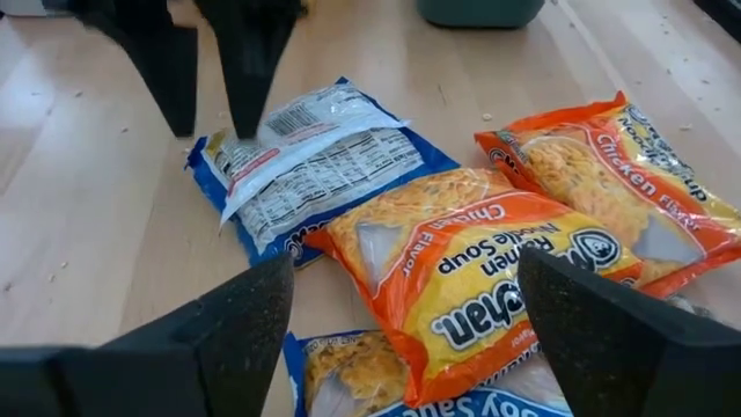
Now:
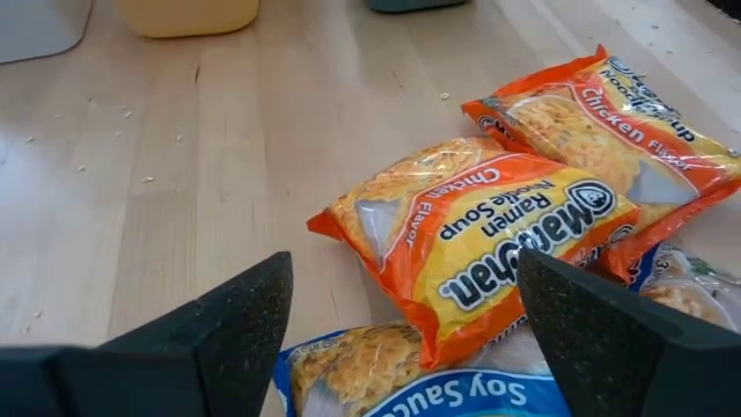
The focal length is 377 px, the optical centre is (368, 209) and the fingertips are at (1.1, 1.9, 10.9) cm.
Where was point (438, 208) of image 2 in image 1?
[440, 240]
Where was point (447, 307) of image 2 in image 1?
[438, 344]
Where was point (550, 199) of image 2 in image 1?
[554, 244]
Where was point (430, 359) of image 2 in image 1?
[415, 396]
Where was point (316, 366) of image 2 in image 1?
[332, 359]
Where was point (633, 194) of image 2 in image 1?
[639, 247]
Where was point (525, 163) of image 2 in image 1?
[531, 203]
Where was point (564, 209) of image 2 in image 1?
[567, 255]
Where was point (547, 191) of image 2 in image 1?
[551, 235]
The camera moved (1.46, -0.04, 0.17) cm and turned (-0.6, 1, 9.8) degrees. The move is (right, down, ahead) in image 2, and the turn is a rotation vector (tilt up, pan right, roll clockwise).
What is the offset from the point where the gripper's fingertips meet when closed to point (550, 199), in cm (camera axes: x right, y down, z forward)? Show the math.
Same point in image 1: (554, 244)
Lens distortion: small
Corrected for the turn = (554, 244) rotated by (0.6, -1, -9.8) degrees = (549, 208)
Parallax in y = 208 − 199 = 9 px, too small to triangulate
Depth by eye ≈ 16.9 cm
Right of the camera = (x − centre x) × depth / focal length = (550 − 368) × 16.9 / 377 = 8.2 cm
Down from the camera = (y − centre y) × depth / focal length = (199 − 209) × 16.9 / 377 = -0.4 cm
Offset = (right, down, depth) − fingertips = (8.2, -0.4, 16.9) − (1.1, 1.9, 10.9) = (7.1, -2.3, 6.0) cm
Would closing now pinch that exact spot? no
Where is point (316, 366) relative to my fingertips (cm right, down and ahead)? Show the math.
Same point in image 1: (332, 359)
Lens distortion: small
Corrected for the turn = (332, 359) rotated by (0.6, -1, -9.8) degrees = (351, 359)
Parallax in x = 351 − 316 = 35 px
Pixels from centre = 351 − 368 = -17 px
Depth = (focal length × move right − pixels from centre × move ahead) / parallax = (377 × 1.46 − (-17) × 0.17) / 35 = (550.42 − (-2.89)) / 35 = 553.31 / 35 = 15.8 cm
Right of the camera = (x − centre x) × depth / focal length = (316 − 368) × 15.8 / 377 = -2.2 cm
Down from the camera = (y − centre y) × depth / focal length = (366 − 209) × 15.8 / 377 = 6.6 cm
Offset = (right, down, depth) − fingertips = (-2.2, 6.6, 15.8) − (1.1, 1.9, 10.9) = (-3.3, 4.7, 4.9) cm
Would closing now pinch that exact spot? no
